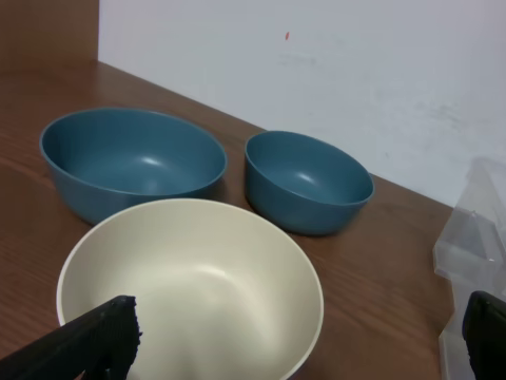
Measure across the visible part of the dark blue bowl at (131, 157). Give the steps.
Actual size ≈ 16.0 cm
Opposite edges: (52, 175), (213, 137)
Apparent size = sqrt((213 - 52)^2 + (175 - 137)^2) = 165 px
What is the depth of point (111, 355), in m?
0.082
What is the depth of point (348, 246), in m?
0.415
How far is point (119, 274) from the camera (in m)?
0.258
